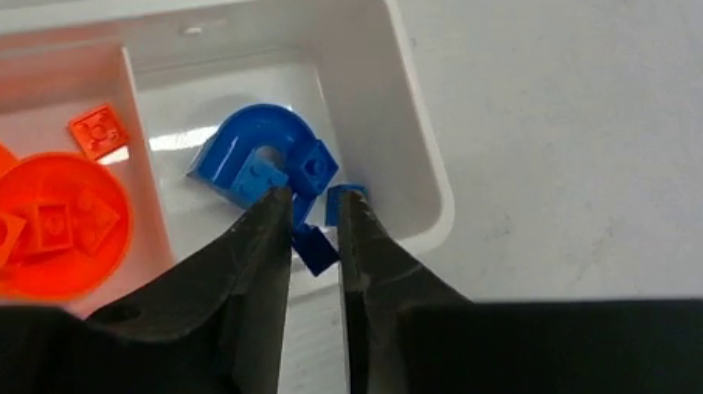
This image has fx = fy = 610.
Question: To drag the white three-compartment tray at pixel <306, 42> across to the small orange lego at pixel <100, 134>, does it go up or down in the image? Format: JSON
Answer: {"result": "down"}

Question: Does the small orange lego at pixel <100, 134> need to be pushed right or left to be horizontally centred in the photo? Format: JSON
Answer: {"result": "right"}

Question: Would a person carrying the small orange lego at pixel <100, 134> over to the white three-compartment tray at pixel <306, 42> have to move it toward the right or the left side of the photo? Format: JSON
Answer: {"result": "right"}

Question: Does a forward translation of 2.2 inches carry the gripper's fingertips past the point level with the white three-compartment tray at pixel <306, 42>? Format: JSON
Answer: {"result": false}

